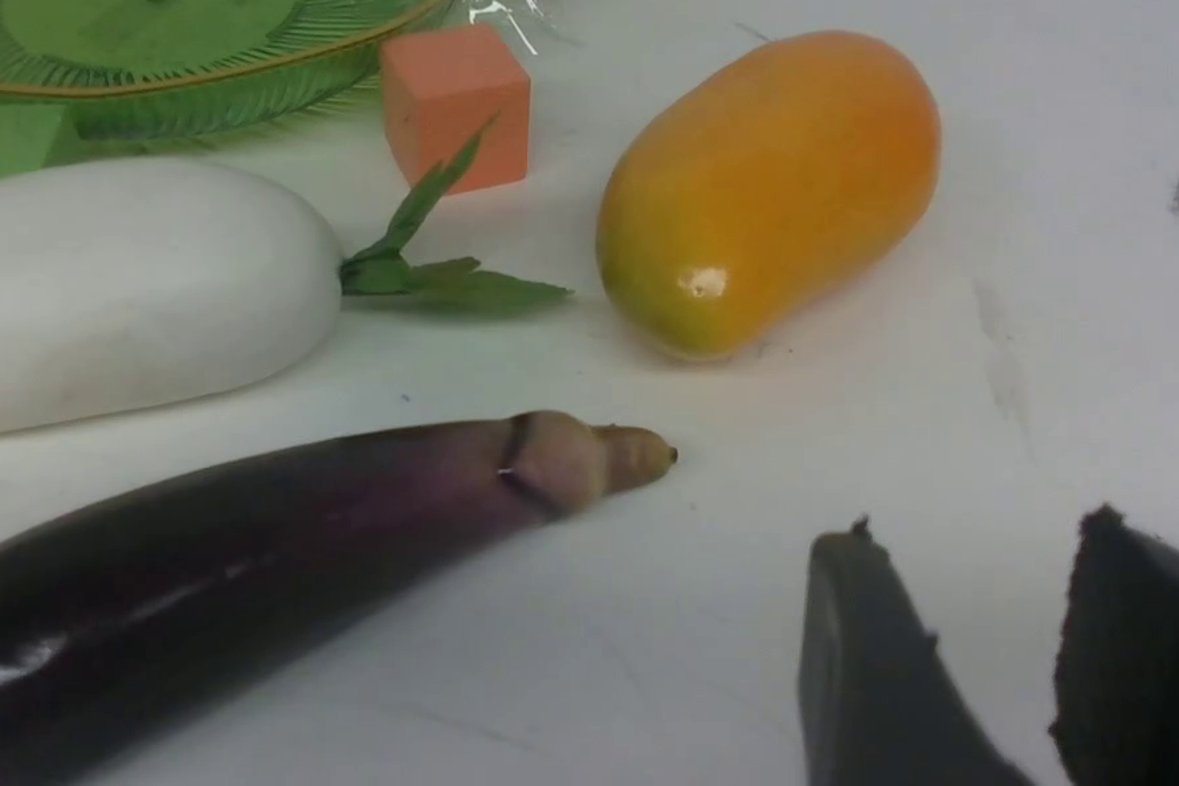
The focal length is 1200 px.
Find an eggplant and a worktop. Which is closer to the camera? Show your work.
Eggplant: pixel (207, 574), depth ~ 20.7 cm
Worktop: pixel (1093, 163), depth ~ 36.9 cm
Compare the depths: 20.7 < 36.9
Closer to the camera: eggplant
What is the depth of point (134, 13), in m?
0.425
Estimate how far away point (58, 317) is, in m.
0.257
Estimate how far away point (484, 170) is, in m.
0.353
